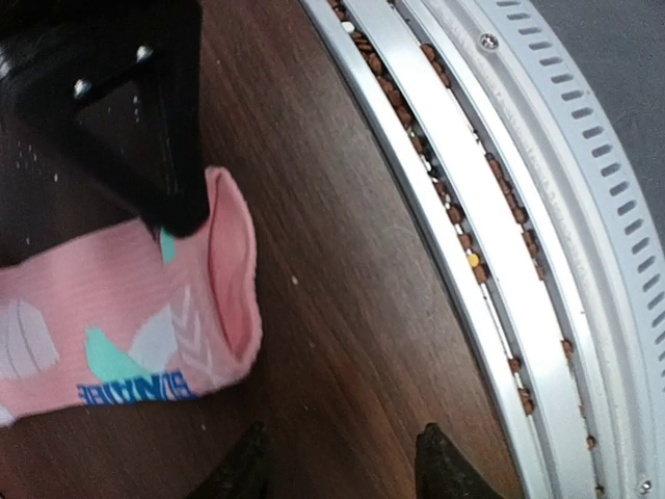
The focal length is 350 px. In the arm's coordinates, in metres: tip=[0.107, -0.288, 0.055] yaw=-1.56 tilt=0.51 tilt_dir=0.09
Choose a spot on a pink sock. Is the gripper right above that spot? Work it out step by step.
Pink sock: at (118, 317)
Going straight down, the gripper lands at: (350, 393)
Offset right in the picture ≈ -0.106 m
Offset up in the picture ≈ 0.030 m
Picture right, in the arm's axes = (cos(yaw), sin(yaw)) = (cos(-1.56), sin(-1.56)) = (0.011, -1.000)
Picture up, in the arm's axes = (-sin(yaw), cos(yaw)) = (1.000, 0.011)
Move = offset right · picture right + offset up · picture up = -0.106 · (0.011, -1.000) + 0.030 · (1.000, 0.011) = (0.029, 0.106) m
Target = tip + move = (0.107, -0.288) + (0.029, 0.106) = (0.136, -0.182) m
Distance to move = √(0.029² + 0.106²) = 0.110 m
Lined up (within 0.02 m)? 0.110 ≥ 0.02, so no
